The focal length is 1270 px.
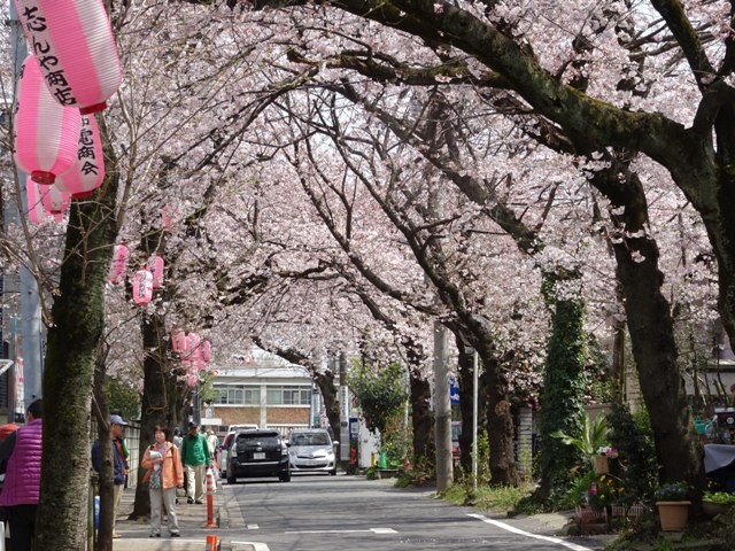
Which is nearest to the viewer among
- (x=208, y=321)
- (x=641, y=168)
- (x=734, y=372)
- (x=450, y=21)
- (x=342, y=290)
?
(x=450, y=21)

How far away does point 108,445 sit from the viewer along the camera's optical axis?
14148mm

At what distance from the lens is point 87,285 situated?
11.0 meters

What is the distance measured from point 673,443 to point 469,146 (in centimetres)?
898

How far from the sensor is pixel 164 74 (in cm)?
1391

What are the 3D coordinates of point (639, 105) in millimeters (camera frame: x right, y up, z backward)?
(4010, 2518, -18750)

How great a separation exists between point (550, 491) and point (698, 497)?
6558 mm

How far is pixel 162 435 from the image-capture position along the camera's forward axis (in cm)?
2125

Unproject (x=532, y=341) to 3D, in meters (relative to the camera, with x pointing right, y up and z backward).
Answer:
(4.20, -1.68, -32.38)

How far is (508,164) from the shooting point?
23.7 meters

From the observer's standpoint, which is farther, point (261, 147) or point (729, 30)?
point (261, 147)

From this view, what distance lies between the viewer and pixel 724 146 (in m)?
13.7

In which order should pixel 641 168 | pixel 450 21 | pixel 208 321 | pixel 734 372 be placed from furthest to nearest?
pixel 734 372 → pixel 208 321 → pixel 641 168 → pixel 450 21

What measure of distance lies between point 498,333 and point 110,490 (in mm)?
17728

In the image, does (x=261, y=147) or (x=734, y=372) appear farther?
(x=734, y=372)

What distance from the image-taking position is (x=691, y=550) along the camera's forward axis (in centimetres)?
1405

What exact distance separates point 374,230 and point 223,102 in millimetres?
13882

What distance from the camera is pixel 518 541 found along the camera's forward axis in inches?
674

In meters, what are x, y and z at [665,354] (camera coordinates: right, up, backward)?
(3.85, -1.02, -16.41)

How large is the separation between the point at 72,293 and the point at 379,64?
5.74 meters

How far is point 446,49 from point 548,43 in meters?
3.52

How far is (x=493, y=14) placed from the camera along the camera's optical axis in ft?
51.7

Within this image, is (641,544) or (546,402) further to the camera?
(546,402)
